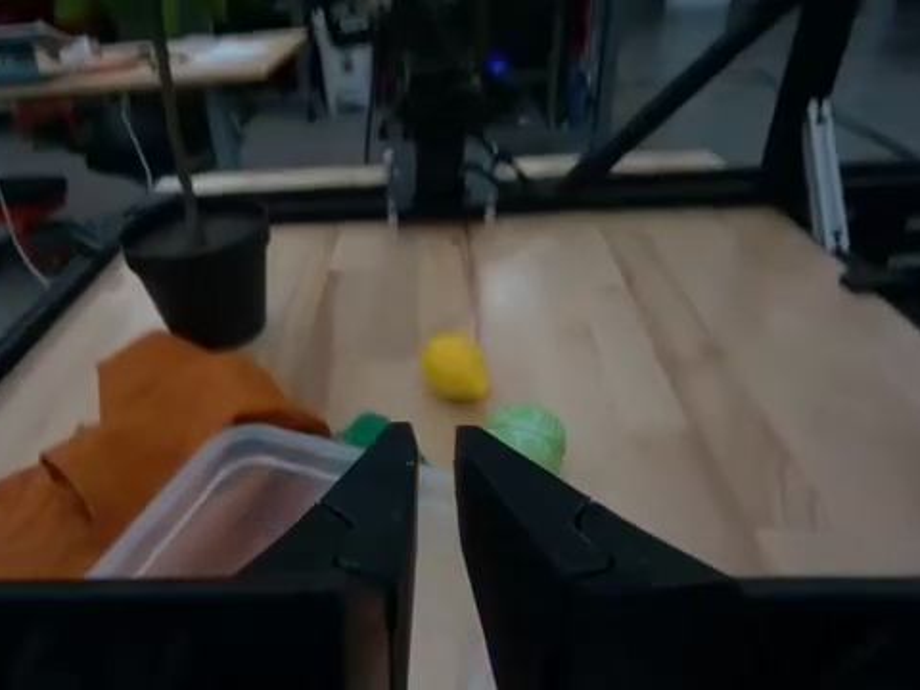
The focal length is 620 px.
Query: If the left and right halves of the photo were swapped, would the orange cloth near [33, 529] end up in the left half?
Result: No
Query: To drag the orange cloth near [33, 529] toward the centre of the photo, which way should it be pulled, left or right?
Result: Right
